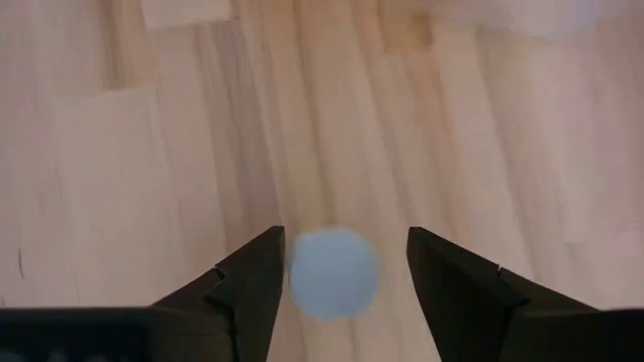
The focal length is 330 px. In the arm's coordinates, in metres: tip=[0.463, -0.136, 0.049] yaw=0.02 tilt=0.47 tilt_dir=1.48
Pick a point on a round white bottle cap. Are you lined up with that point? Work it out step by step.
Round white bottle cap: at (334, 272)
Where the gripper would land: (351, 237)
Offset right in the picture ≈ -0.006 m
Offset up in the picture ≈ -0.009 m
Picture right, in the arm's axes = (cos(yaw), sin(yaw)) = (cos(0.02), sin(0.02)) = (1.000, 0.020)
Picture up, in the arm's axes = (-sin(yaw), cos(yaw)) = (-0.020, 1.000)
Move = offset right · picture right + offset up · picture up = -0.006 · (1.000, 0.020) + (-0.009) · (-0.020, 1.000) = (-0.006, -0.009) m
Target = tip + move = (0.463, -0.136) + (-0.006, -0.009) = (0.457, -0.145) m
Length of the move = √((-0.006)² + (-0.009)²) = 0.011 m
Lined up (within 0.02 m)? 0.011 < 0.02, so yes
